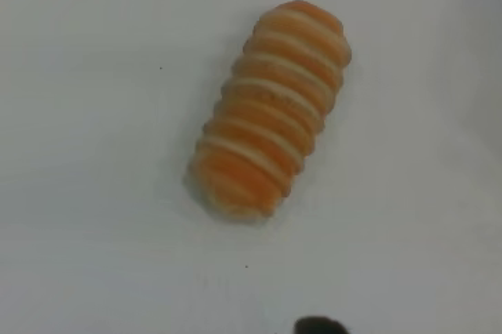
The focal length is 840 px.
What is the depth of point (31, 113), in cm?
51.5
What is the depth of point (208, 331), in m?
0.463
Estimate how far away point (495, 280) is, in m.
0.486
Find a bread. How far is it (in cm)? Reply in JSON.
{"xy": [270, 109], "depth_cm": 47.9}
